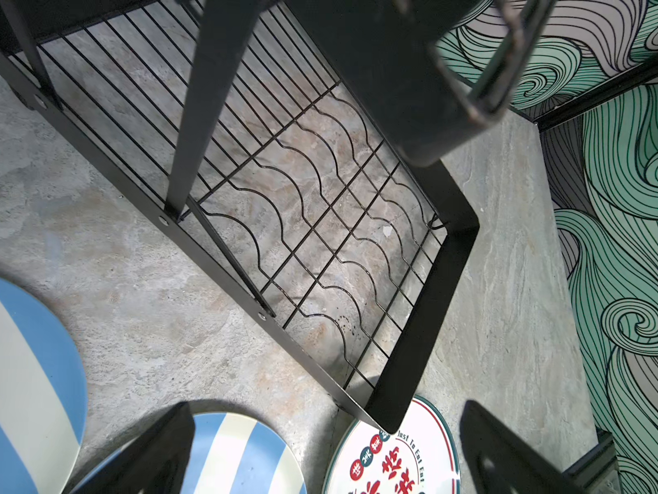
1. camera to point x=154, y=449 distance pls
Looks like 7.0 centimetres.
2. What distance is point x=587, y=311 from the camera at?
Looks like 66.1 centimetres.
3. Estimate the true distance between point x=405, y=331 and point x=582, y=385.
approx 55.8 centimetres
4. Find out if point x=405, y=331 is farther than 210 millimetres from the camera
yes
